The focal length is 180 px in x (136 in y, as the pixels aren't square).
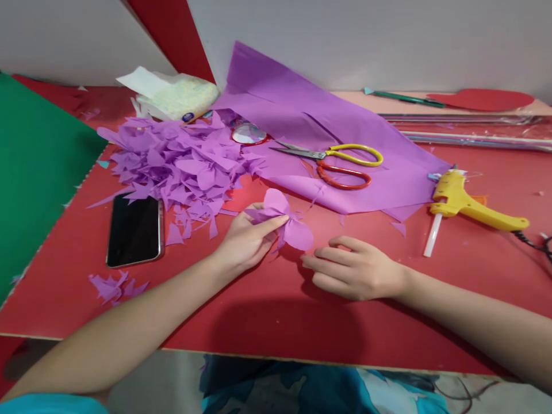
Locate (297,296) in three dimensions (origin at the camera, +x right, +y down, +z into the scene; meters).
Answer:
(0.028, 0.149, 0.226)

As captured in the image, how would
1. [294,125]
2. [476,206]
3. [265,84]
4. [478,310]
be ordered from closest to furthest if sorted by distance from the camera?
[478,310] → [476,206] → [294,125] → [265,84]

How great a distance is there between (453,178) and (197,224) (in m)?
0.401

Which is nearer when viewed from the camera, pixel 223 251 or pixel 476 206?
pixel 223 251

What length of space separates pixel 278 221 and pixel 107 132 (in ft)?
1.219

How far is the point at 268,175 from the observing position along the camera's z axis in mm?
292

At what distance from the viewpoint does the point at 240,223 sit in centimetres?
22.8

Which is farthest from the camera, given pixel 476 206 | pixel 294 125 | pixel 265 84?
pixel 265 84

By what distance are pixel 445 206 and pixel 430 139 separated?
6.85 inches

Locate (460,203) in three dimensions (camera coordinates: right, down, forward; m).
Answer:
(0.260, -0.006, 0.239)

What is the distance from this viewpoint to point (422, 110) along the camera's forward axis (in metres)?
0.306

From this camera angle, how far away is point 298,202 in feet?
0.950

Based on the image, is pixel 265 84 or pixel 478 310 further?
pixel 265 84

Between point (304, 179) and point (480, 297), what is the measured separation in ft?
0.867

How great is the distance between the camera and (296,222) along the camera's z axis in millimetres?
220

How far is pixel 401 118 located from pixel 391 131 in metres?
0.040

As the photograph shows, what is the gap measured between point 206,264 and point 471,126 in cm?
50.7

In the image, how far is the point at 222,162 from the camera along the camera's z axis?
0.964 feet

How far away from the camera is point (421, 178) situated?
28.5 cm

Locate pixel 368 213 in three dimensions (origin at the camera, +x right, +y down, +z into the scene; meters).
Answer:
(0.140, 0.014, 0.267)

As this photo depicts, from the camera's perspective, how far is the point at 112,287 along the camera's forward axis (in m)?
0.252

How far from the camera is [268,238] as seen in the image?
243 mm

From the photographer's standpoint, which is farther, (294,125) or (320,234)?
(294,125)
